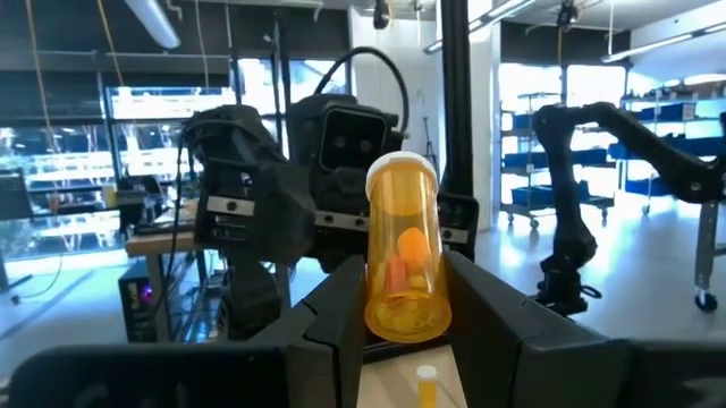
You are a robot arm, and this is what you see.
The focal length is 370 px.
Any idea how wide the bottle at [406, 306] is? Approximately 0.8 inches.
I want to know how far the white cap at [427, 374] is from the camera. Approximately 18.6 inches.
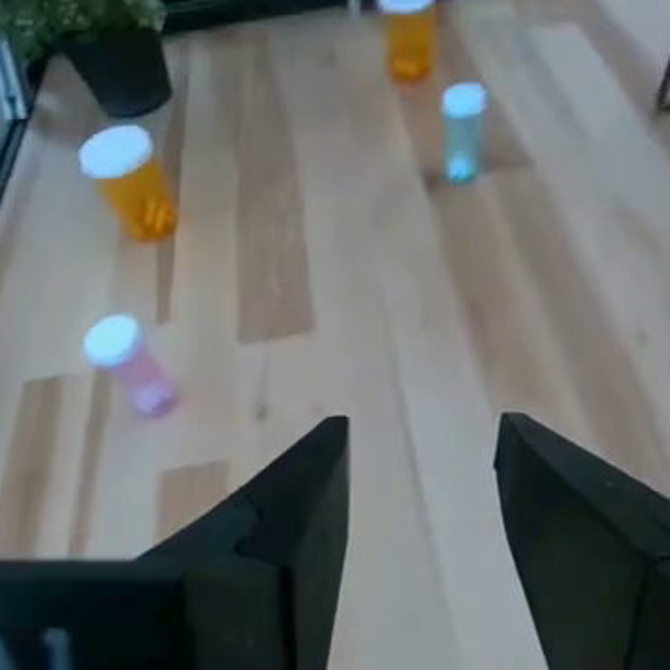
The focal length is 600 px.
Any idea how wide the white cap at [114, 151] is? Approximately 1.8 inches.
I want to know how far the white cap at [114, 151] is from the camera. Approximately 14.7 inches.
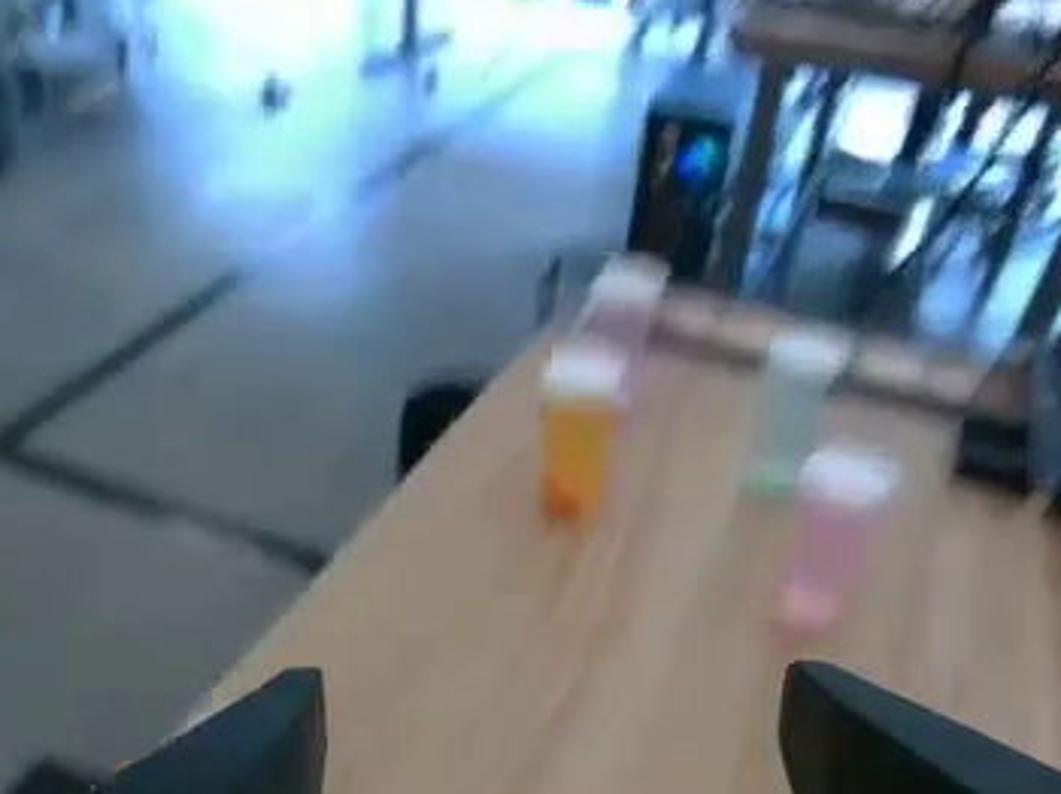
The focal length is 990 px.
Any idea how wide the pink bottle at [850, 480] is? Approximately 0.9 inches.
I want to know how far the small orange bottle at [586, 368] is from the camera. Approximately 13.5 inches.
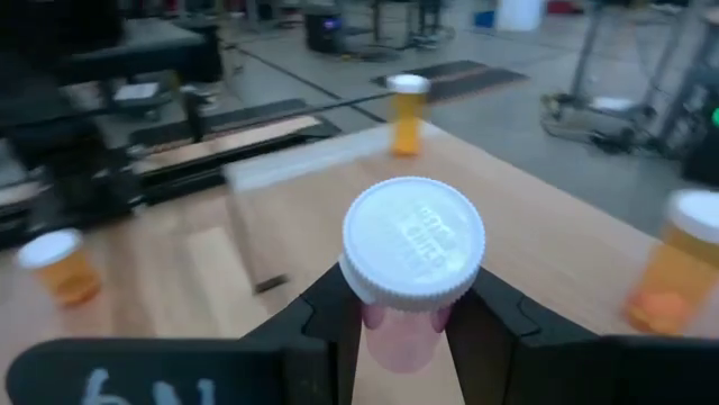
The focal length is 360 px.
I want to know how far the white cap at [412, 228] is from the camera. Approximately 2.6 inches.
